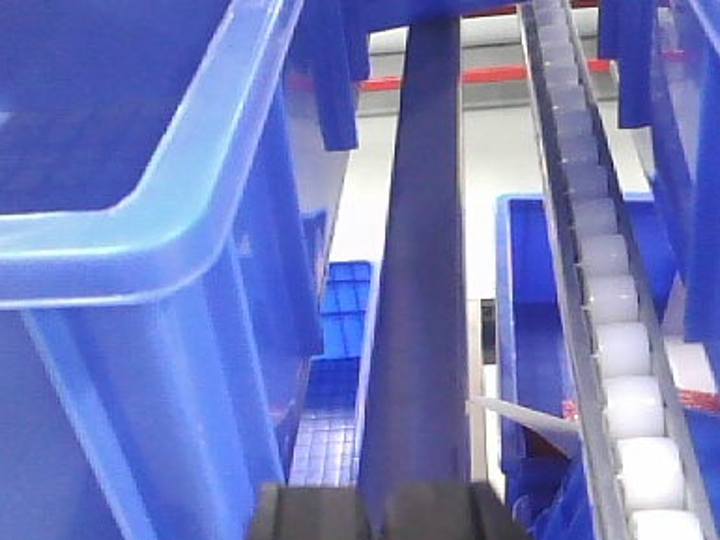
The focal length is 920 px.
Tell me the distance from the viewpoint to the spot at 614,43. About 57.8 cm.
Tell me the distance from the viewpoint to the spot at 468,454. About 33.6 cm.
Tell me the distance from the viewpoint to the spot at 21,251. About 20.1 cm.
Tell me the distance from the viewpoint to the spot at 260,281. About 31.4 cm.
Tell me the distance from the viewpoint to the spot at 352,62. About 60.0 cm.
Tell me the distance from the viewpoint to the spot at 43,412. About 23.8 cm.
